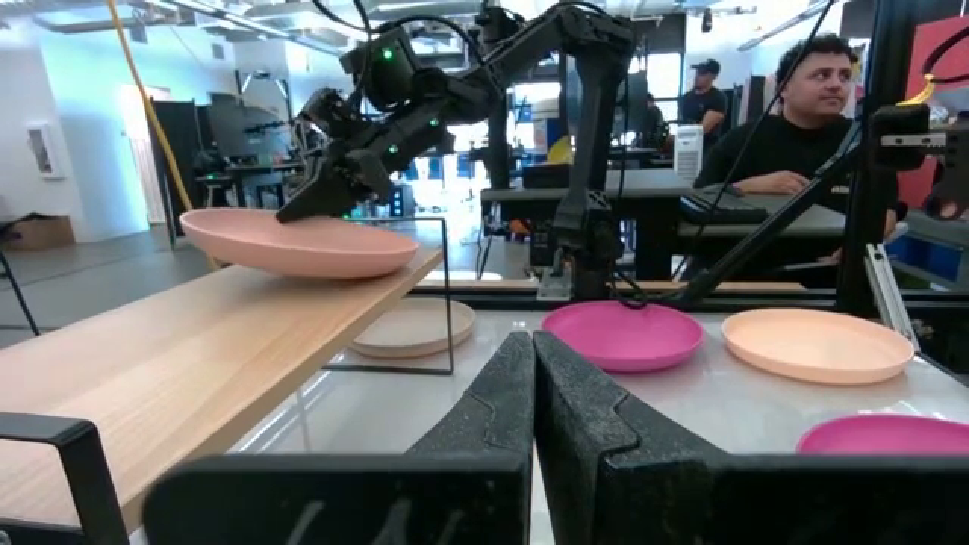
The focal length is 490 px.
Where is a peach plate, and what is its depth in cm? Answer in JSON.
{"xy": [355, 258], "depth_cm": 35.5}
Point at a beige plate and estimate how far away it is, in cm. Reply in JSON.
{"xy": [415, 326], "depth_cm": 71.4}
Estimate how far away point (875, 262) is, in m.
0.64
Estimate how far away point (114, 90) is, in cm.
488.2
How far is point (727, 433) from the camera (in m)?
0.43
